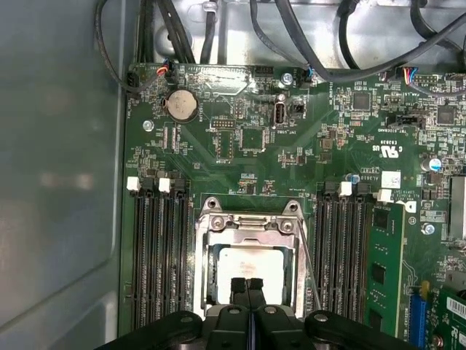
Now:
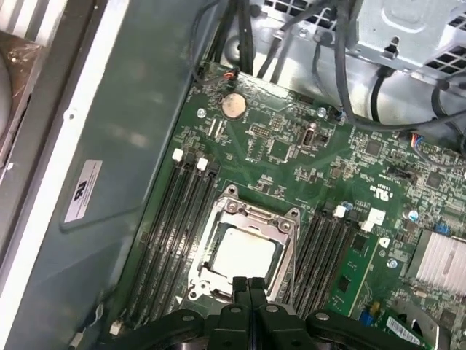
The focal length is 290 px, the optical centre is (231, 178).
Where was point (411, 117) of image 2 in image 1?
[393, 50]
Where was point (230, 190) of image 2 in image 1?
[210, 204]
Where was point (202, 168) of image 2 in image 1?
[167, 190]
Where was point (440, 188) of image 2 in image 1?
[457, 122]
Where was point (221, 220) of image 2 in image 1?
[210, 243]
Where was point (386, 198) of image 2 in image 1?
[395, 155]
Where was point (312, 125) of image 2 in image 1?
[280, 97]
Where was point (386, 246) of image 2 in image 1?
[414, 210]
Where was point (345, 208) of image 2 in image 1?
[351, 183]
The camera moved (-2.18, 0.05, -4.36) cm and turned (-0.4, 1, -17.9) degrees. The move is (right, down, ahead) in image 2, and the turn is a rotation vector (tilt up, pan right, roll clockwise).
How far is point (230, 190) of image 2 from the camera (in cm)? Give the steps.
Same point in image 1: (210, 204)
Lens distortion: small
With the camera's turn undone = (210, 204) rotated by (0.4, -1, 17.9) degrees = (198, 194)
Parallax in x = 198 - 230 = -32 px
Pixels from centre = 198 - 231 = -33 px
Depth = (focal length × move right - pixels from centre × move ahead) / parallax = (290 × (-2.18) - (-33) × (-4.36)) / (-32) = (-632.2 - 143.88) / (-32) = -776.08 / (-32) = 24.3 cm
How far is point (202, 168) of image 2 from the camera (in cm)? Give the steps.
Same point in image 1: (167, 190)
Lens distortion: small
With the camera's turn undone = (167, 190) rotated by (0.4, -1, 17.9) degrees = (161, 167)
Parallax in x = 161 - 202 = -41 px
Pixels from centre = 161 - 231 = -70 px
Depth = (focal length × move right - pixels from centre × move ahead) / parallax = (290 × (-2.18) - (-70) × (-4.36)) / (-41) = (-632.2 - 305.2) / (-41) = -937.4 / (-41) = 22.9 cm
